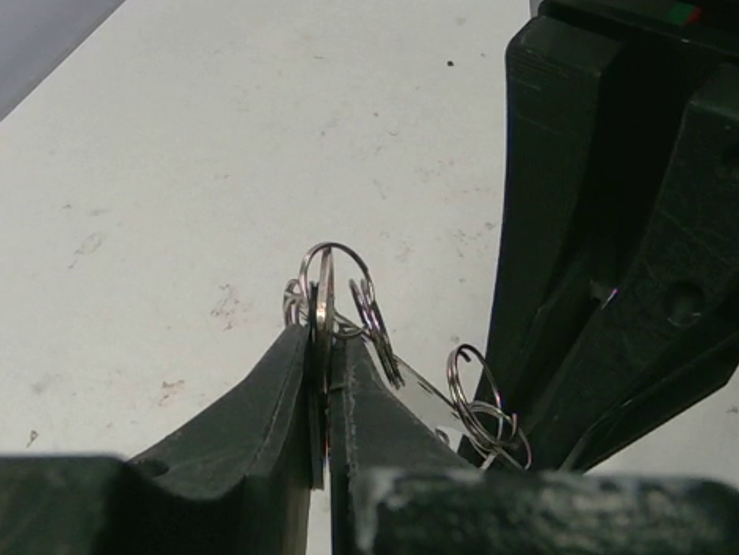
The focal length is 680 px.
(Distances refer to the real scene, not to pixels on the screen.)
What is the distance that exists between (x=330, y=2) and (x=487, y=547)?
2.283 feet

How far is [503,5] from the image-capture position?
60.9cm

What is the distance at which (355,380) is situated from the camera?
0.363ft

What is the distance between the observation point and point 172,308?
481 millimetres

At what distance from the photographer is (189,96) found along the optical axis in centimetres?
61.8

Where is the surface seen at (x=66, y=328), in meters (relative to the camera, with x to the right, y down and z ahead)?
(-0.220, 0.037, 0.488)

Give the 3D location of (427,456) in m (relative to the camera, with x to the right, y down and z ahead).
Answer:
(0.007, 0.021, 0.081)

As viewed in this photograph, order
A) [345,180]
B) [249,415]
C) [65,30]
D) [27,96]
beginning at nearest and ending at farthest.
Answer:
[249,415] → [345,180] → [27,96] → [65,30]

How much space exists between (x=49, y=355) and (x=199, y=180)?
177mm

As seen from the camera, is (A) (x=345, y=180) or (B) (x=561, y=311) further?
(A) (x=345, y=180)

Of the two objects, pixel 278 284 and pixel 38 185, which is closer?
pixel 278 284

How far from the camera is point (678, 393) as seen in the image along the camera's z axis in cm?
18.6

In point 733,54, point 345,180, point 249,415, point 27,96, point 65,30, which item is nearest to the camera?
point 249,415

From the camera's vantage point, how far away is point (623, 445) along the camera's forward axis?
18.4 centimetres

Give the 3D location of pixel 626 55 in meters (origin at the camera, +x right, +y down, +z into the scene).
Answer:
(0.048, -0.042, 0.129)

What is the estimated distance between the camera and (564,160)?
14.3cm

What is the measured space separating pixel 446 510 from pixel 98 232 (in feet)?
1.825

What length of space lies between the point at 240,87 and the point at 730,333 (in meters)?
0.520

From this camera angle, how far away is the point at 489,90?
0.550 metres

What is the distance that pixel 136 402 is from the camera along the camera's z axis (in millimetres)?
441

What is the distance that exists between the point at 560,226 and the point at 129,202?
1.542 ft

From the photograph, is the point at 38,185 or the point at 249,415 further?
the point at 38,185

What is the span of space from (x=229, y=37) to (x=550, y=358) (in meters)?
0.585
